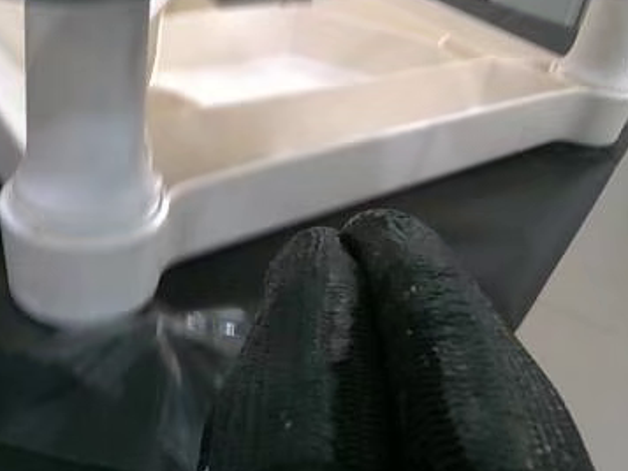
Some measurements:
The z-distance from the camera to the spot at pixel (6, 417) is 20 centimetres.
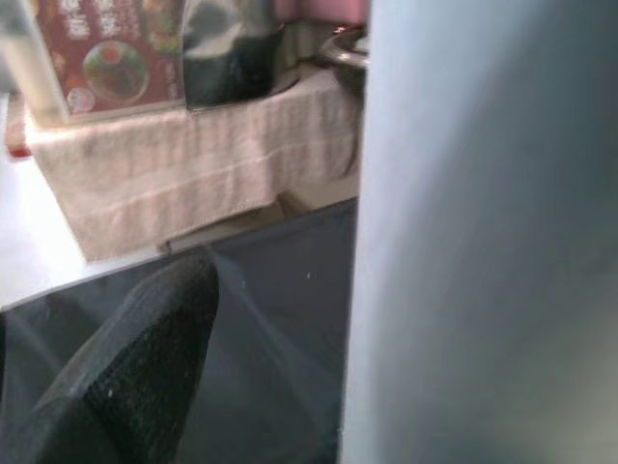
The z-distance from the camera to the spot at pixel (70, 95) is 56 centimetres.
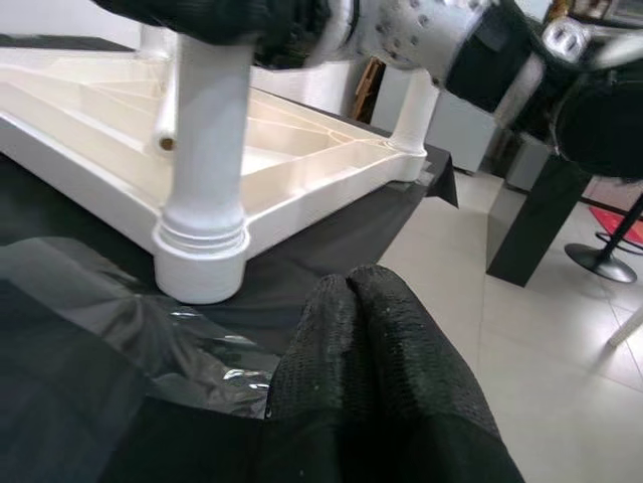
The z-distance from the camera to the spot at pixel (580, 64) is 21 centimetres.
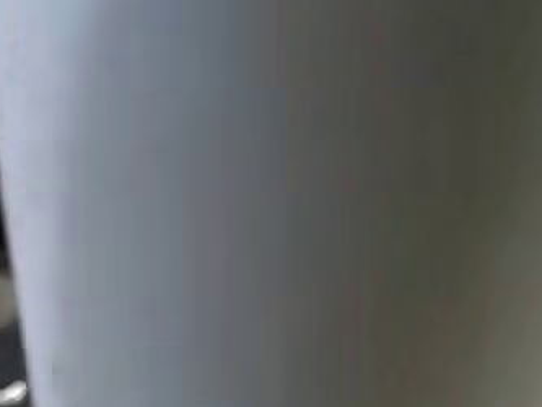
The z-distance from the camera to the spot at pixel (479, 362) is 5 centimetres.
